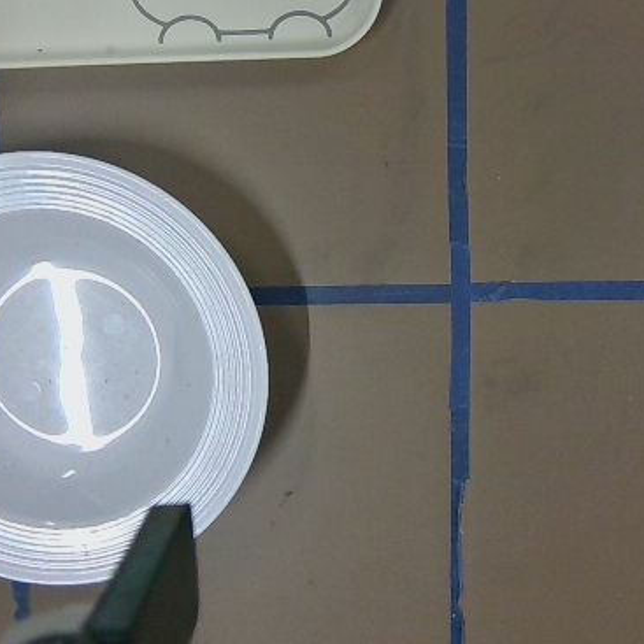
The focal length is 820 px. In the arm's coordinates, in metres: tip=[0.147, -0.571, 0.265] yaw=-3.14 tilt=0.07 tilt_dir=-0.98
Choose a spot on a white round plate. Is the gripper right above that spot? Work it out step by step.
White round plate: pixel (48, 364)
Going straight down, the gripper lands at: (422, 305)
Gap right in the image: about -0.198 m
Gap up in the image: about -0.029 m
Image right, in the arm's axes = (cos(yaw), sin(yaw)) = (cos(-3.14), sin(-3.14)) = (-1.000, -0.002)
Image up, in the arm's axes = (-sin(yaw), cos(yaw)) = (0.002, -1.000)
Move = gap right * image right + gap up * image up = -0.198 * (-1.000, -0.002) + (-0.029) * (0.002, -1.000) = (0.198, 0.029) m
New position = tip + move = (0.147, -0.571) + (0.198, 0.029) = (0.345, -0.542) m
Length of the move = sqrt(0.198^2 + 0.029^2) = 0.200 m
Lined up (within 0.02 m)? 0.200 >= 0.02, so no
